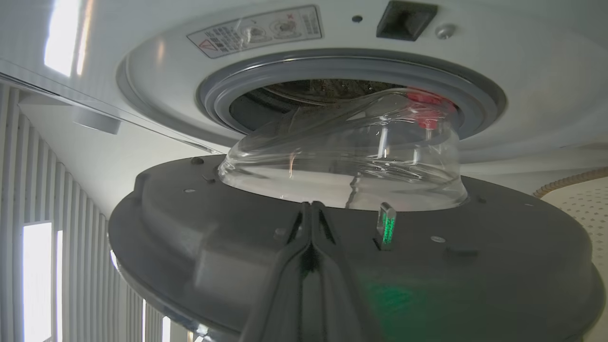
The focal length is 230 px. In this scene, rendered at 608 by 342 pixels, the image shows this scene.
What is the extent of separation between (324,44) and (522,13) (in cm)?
10.3

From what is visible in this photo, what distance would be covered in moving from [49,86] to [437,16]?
1.013 feet

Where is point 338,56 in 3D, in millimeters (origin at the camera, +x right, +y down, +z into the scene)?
(25, -93, 162)

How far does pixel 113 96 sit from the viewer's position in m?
0.223

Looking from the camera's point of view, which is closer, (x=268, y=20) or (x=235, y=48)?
(x=268, y=20)

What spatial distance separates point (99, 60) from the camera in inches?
6.56

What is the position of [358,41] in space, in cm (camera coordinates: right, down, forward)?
(3.5, -9.3, 14.4)

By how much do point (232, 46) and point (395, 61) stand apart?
11.4 centimetres

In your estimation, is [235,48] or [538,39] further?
[235,48]

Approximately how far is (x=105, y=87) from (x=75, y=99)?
56 mm

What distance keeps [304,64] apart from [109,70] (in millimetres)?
156

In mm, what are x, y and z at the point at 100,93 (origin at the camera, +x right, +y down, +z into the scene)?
(-193, -92, 217)

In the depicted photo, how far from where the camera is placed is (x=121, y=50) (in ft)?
0.521

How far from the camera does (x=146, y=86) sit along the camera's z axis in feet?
0.740

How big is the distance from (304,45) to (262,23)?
2.9 centimetres

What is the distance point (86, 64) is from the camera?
0.169 metres

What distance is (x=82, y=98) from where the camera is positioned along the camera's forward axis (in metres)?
0.227

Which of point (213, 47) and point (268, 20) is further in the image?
point (213, 47)

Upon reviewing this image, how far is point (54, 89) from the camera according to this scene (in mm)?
204

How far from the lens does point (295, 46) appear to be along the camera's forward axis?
0.508 feet

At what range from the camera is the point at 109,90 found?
211mm
